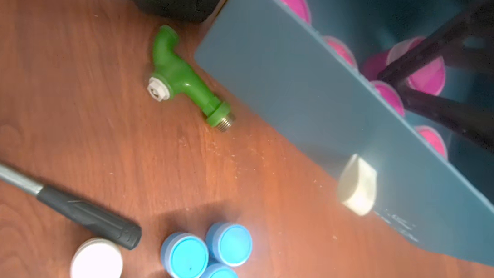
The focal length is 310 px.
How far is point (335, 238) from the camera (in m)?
0.354
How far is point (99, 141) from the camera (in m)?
0.260
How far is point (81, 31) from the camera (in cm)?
26.7
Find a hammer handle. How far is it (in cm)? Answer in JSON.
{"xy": [100, 220], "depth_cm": 24.1}
